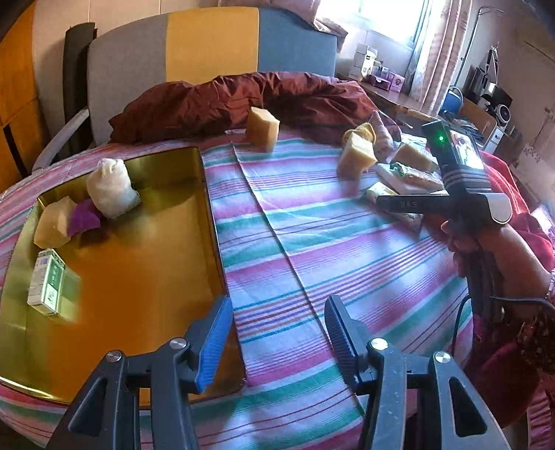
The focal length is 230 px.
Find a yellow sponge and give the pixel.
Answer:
(52, 224)

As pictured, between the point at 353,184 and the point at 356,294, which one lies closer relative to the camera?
the point at 356,294

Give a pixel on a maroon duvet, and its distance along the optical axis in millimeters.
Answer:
(245, 100), 377 millimeters

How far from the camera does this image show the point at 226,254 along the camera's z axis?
0.731 feet

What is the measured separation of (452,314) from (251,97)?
1.547 ft

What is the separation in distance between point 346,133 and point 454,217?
27.6cm

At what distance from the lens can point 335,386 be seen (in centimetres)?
14.6

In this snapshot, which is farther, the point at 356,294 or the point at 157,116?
the point at 157,116

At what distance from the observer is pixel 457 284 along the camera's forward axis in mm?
232

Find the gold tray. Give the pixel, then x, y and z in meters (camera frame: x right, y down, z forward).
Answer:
(143, 277), at (-0.135, 0.050, 0.194)

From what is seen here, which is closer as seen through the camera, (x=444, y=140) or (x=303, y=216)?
(x=444, y=140)

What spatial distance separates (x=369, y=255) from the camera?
0.25m

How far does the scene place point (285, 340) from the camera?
0.560 feet

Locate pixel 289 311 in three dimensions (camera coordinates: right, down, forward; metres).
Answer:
(0.011, 0.076, 0.188)

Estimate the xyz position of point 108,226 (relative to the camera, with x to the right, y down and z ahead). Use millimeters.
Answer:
(-210, -2, 227)

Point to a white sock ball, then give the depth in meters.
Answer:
[111,188], 0.202 meters

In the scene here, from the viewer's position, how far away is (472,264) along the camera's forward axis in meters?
0.17

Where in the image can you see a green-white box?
(47, 281)

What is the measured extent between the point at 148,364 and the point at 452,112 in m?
2.13

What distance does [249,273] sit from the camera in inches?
8.32

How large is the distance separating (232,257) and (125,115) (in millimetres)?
392

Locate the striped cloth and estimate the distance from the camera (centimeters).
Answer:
(320, 248), 24.4 centimeters

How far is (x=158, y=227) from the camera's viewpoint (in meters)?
0.24
